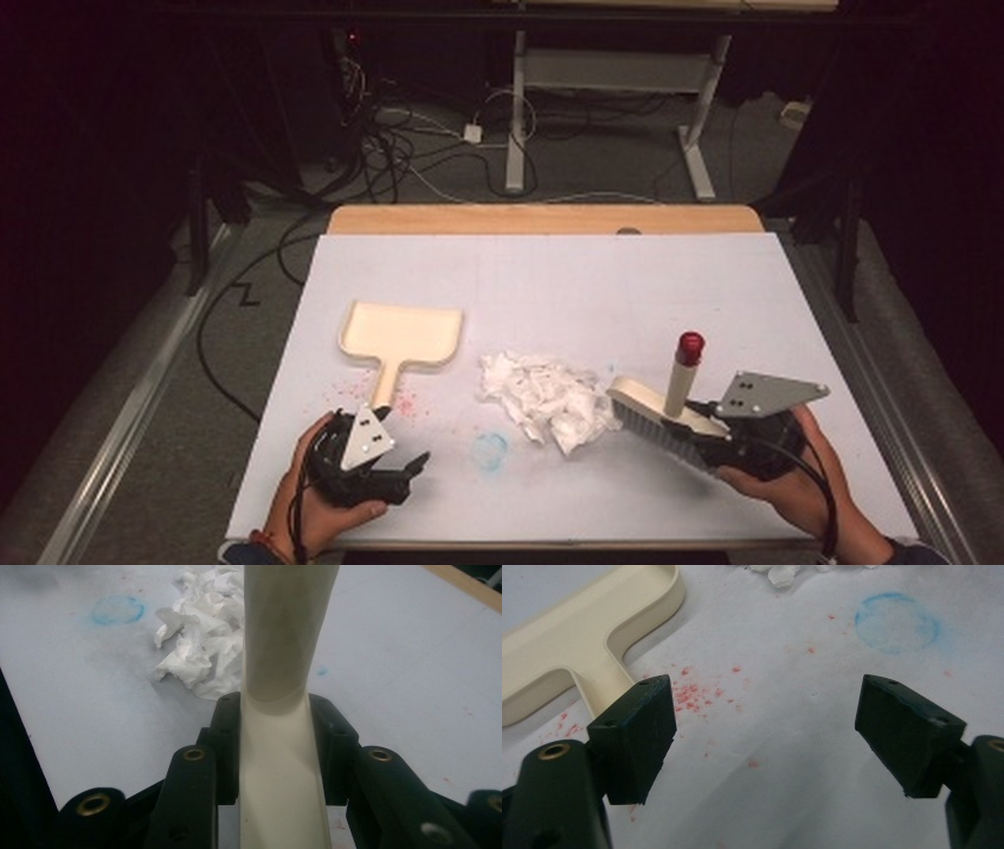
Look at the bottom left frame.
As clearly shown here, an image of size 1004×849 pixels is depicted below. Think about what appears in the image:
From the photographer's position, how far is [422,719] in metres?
0.226

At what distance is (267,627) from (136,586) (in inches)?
10.28

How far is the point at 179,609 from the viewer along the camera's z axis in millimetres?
255

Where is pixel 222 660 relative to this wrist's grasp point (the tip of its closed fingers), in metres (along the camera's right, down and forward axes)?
(-0.033, -0.046, 0.107)

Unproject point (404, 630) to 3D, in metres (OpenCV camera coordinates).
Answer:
(0.173, -0.086, 0.287)

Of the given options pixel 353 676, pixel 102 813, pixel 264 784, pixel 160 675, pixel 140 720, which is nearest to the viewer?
pixel 102 813

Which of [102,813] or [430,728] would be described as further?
[430,728]

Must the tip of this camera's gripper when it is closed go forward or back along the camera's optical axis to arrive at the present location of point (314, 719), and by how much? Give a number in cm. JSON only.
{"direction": "back", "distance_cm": 1.9}

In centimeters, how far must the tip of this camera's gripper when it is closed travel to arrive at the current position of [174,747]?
10.2

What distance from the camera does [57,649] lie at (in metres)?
0.223

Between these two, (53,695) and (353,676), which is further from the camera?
(353,676)

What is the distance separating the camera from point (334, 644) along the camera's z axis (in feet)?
0.861

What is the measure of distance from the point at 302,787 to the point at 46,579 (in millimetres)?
336

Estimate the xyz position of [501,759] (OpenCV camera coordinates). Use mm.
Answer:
(210, 44, 214)

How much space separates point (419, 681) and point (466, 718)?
51 mm

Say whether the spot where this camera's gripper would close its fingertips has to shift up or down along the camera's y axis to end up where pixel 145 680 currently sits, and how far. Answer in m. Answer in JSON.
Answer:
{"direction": "up", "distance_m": 0.029}

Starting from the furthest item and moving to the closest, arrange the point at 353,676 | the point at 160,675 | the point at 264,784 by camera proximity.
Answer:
the point at 353,676 → the point at 160,675 → the point at 264,784

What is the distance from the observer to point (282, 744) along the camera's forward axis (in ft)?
0.284

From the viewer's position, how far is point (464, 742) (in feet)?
0.718

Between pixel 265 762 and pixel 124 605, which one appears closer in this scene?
pixel 265 762

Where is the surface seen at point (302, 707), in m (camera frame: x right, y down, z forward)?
(0.019, 0.000, 0.096)

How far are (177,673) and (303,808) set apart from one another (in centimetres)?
17.0

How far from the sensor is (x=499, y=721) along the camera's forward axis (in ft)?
0.772

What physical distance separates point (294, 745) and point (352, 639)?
0.221 metres

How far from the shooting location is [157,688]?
0.213 meters

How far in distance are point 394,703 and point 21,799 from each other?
0.953 feet

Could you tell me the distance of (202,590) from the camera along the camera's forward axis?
0.911ft
